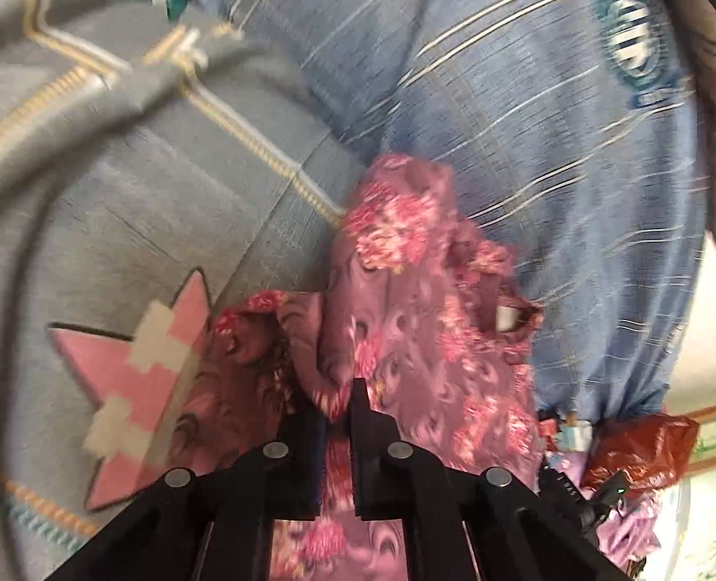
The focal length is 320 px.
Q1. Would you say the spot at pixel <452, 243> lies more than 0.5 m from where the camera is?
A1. nope

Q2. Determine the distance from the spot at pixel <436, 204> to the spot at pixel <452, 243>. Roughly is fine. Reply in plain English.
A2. Roughly 0.05 m.

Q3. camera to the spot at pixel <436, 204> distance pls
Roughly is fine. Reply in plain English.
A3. That's 0.23 m.

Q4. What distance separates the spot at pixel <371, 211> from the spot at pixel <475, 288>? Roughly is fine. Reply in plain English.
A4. Close to 0.15 m.

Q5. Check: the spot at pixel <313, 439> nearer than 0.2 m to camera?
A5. yep

